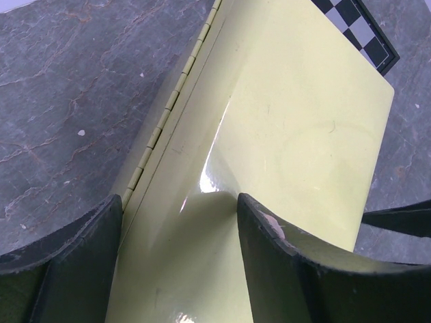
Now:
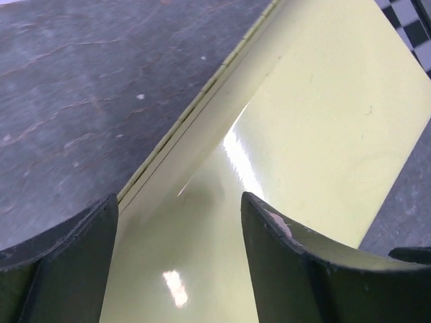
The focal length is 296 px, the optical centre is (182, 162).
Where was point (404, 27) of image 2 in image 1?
[336, 6]
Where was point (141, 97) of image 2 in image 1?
[82, 133]
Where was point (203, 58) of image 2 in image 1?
[141, 75]
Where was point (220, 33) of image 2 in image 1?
[154, 43]
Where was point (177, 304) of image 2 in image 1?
out of view
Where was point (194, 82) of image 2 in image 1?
[137, 104]
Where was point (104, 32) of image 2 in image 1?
[22, 67]
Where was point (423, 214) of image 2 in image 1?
[385, 184]
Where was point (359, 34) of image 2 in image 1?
[307, 47]
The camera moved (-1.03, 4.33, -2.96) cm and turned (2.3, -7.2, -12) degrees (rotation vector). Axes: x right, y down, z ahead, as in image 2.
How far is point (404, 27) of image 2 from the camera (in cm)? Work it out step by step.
Same point in image 1: (336, 6)
Lens distortion: small
Without the rotation = (336, 6) rotated by (-2.3, 7.2, 12) degrees = (414, 50)
Parallax in y = 50 - 27 = 23 px
Pixels from centre = 50 - 162 = -112 px
Depth = (focal length · move down - pixels from centre · move ahead) / parallax = (296 · 4.33 - (-112) · (-2.96)) / 23 = (1281.68 - 331.52) / 23 = 950.16 / 23 = 41.3 cm
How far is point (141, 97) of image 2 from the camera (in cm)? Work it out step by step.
Same point in image 1: (82, 133)
Lens distortion: small
Without the rotation = (82, 133) rotated by (-2.3, 7.2, 12) degrees = (129, 130)
Parallax in y = 130 - 97 = 33 px
Pixels from centre = 130 - 162 = -32 px
Depth = (focal length · move down - pixels from centre · move ahead) / parallax = (296 · 4.33 - (-32) · (-2.96)) / 33 = (1281.68 - 94.72) / 33 = 1186.96 / 33 = 36.0 cm
